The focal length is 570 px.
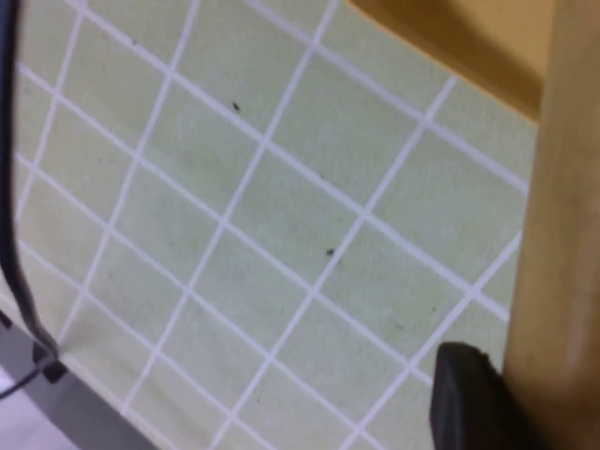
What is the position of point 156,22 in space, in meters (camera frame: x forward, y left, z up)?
(0.224, 0.056, 0.084)

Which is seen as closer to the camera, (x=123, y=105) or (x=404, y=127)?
(x=404, y=127)

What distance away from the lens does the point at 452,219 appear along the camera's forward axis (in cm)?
20.0

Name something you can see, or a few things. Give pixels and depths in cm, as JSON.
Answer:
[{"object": "handle", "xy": [562, 235], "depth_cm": 8.1}]

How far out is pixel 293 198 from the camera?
0.223 metres

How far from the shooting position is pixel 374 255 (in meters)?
0.216

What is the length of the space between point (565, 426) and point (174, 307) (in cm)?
20.9

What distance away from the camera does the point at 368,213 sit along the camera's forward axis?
212 millimetres

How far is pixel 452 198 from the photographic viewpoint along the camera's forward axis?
7.79 inches

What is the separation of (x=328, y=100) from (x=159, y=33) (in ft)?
0.246

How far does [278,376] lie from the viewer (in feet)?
0.830

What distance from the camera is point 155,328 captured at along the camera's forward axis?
0.905ft

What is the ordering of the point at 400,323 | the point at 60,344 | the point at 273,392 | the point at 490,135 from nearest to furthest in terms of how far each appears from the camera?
the point at 490,135, the point at 400,323, the point at 273,392, the point at 60,344

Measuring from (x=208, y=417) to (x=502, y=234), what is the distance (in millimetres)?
166

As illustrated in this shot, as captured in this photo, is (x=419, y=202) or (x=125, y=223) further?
(x=125, y=223)

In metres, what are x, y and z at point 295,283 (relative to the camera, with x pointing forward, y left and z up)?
(0.235, 0.001, -0.019)

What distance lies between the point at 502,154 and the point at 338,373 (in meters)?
0.111

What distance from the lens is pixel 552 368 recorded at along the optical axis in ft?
0.267
